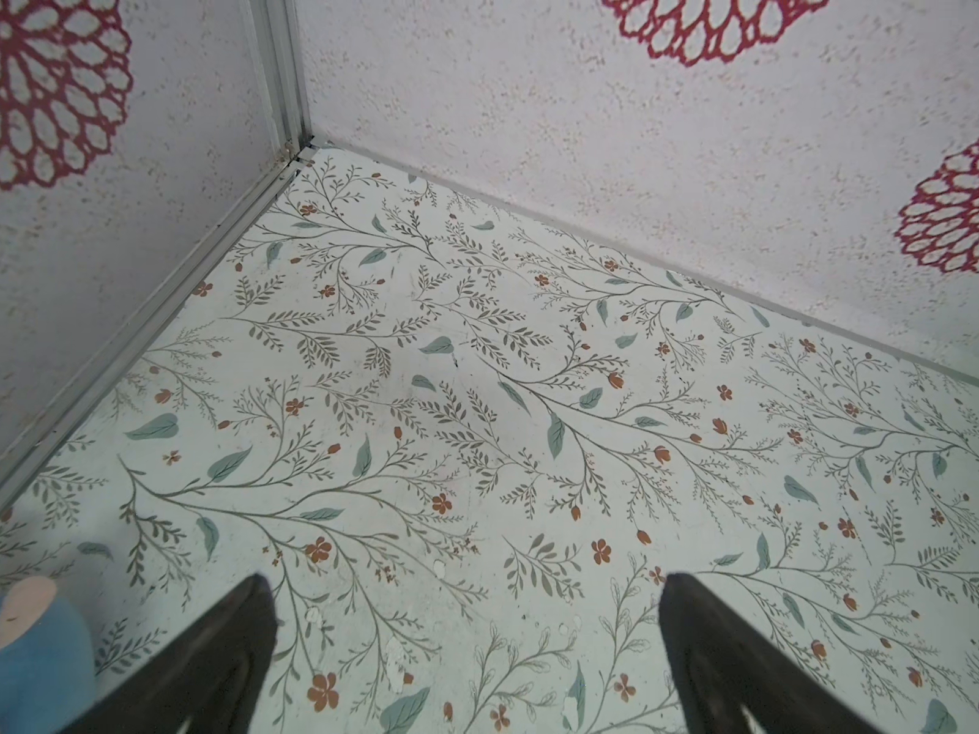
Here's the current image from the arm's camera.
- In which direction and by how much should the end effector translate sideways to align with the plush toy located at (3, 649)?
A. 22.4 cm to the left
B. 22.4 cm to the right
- A
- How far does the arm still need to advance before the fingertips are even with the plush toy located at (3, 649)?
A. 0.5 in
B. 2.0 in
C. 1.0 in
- B
